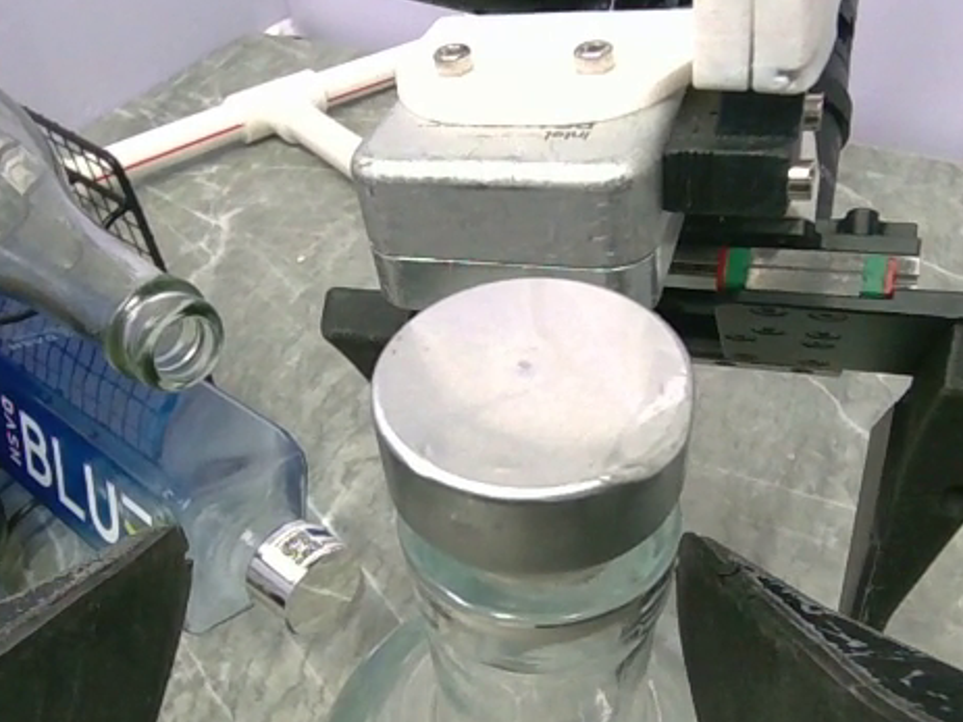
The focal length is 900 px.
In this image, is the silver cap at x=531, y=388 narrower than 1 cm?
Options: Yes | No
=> No
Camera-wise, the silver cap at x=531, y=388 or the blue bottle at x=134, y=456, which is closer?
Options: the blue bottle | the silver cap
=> the silver cap
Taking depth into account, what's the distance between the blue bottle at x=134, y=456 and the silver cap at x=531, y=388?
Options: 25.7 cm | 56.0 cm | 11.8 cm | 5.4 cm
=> 25.7 cm
